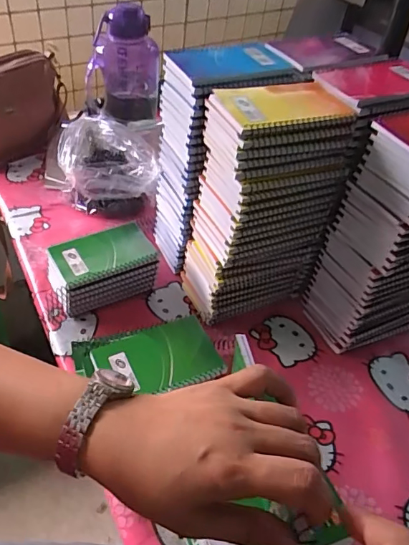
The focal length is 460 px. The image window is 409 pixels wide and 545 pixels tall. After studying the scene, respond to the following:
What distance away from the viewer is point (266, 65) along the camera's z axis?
551mm

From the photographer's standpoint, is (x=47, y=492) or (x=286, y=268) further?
(x=47, y=492)

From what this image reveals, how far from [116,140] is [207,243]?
310 mm

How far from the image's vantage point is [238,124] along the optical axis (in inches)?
17.81

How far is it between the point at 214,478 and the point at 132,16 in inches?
32.44

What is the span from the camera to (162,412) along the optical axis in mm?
267

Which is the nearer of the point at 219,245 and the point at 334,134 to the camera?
the point at 334,134

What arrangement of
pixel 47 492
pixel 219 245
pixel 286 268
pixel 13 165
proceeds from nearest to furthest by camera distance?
pixel 219 245 → pixel 286 268 → pixel 13 165 → pixel 47 492

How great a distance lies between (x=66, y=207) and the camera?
778 mm

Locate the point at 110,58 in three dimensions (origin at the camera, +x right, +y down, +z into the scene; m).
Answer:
(-0.177, -0.403, 0.861)

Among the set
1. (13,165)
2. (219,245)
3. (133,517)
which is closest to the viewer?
(133,517)

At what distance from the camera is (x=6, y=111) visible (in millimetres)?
833

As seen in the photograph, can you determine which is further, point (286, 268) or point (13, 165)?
point (13, 165)

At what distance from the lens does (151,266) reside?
617 millimetres

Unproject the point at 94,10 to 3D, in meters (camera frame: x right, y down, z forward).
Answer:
(-0.223, -0.527, 0.921)

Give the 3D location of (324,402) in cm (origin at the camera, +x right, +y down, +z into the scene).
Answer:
(14.3, 15.7, 56.5)

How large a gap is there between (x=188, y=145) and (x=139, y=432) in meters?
0.381

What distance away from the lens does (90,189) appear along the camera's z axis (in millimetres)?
723

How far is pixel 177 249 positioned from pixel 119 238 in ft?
0.301

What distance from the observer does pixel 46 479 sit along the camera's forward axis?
112.0 centimetres

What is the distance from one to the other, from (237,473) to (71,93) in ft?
3.172

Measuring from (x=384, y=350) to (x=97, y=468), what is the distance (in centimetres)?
47.6

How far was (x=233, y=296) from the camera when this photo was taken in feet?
1.990
